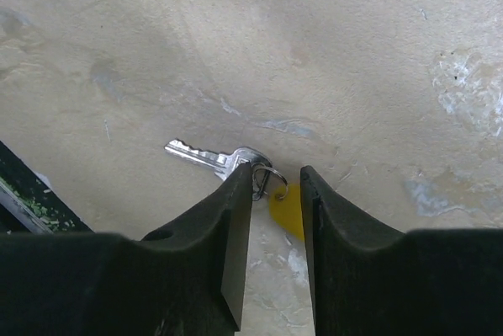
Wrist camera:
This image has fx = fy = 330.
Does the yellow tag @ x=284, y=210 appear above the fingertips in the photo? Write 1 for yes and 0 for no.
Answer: 0
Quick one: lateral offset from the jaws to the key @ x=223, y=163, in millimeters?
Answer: left by 24
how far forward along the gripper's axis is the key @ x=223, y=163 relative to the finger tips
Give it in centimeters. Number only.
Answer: 1.0
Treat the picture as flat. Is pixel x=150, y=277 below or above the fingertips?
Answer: below
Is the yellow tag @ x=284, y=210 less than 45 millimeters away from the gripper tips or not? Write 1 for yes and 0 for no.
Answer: 1
